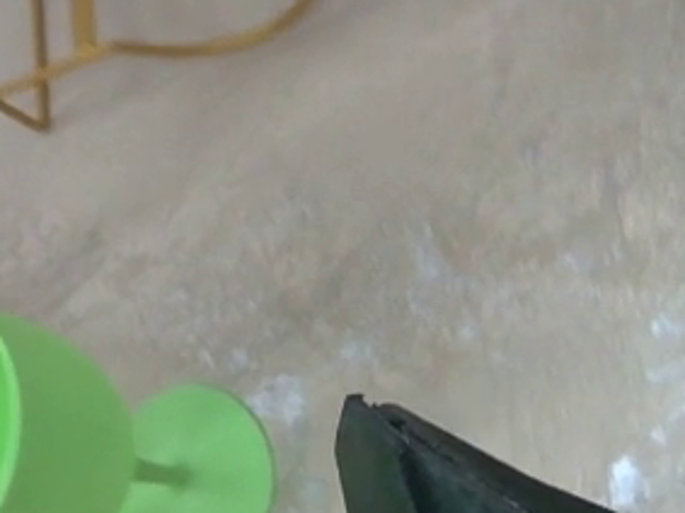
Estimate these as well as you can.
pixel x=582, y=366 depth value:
0.379 m
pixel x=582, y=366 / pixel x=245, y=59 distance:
0.190 m
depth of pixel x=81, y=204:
0.473 m
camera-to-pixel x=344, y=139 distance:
0.433 m
